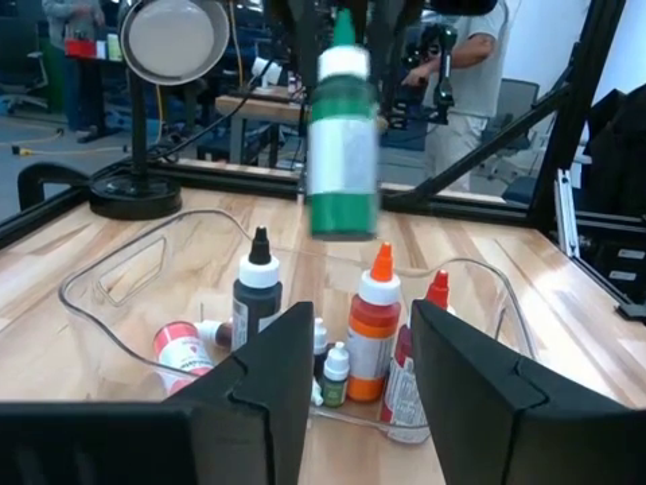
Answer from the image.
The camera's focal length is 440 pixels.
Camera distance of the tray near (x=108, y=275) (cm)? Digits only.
45.8
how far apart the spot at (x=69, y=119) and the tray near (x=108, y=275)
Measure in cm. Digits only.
447.7
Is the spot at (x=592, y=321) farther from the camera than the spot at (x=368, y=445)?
yes
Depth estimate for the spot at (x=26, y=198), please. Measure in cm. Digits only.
63.4
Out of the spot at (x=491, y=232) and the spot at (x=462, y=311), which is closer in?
spot at (x=462, y=311)
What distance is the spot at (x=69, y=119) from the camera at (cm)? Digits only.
416.4
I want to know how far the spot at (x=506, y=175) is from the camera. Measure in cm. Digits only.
395.0
